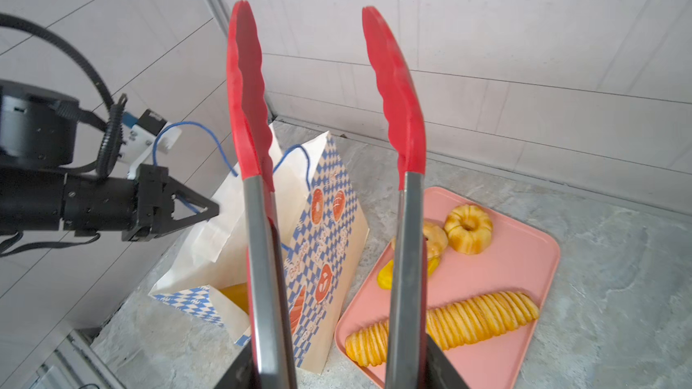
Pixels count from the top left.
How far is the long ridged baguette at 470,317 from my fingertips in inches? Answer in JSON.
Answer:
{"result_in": 17.3}
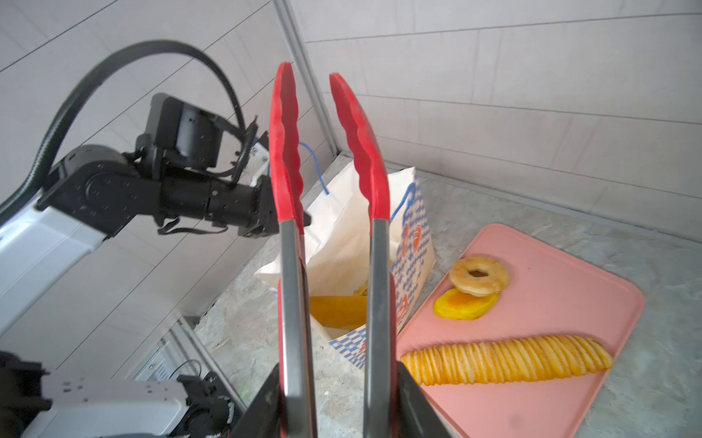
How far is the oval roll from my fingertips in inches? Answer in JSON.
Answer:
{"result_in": 17.4}
